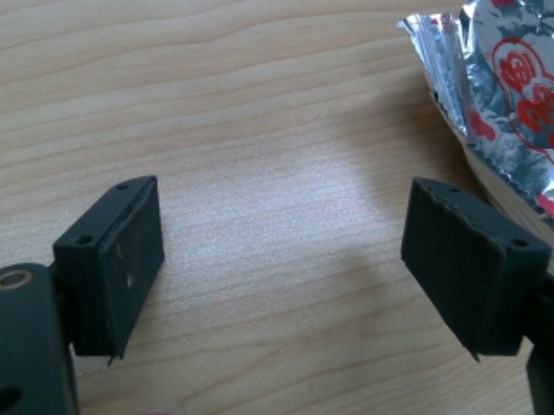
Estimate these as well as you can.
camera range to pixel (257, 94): 13.4 centimeters
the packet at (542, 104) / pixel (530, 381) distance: 12.2 centimeters
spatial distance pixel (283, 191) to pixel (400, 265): 4.4 centimeters
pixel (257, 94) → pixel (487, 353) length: 10.3 centimeters
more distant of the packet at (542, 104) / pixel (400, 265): The packet at (542, 104)
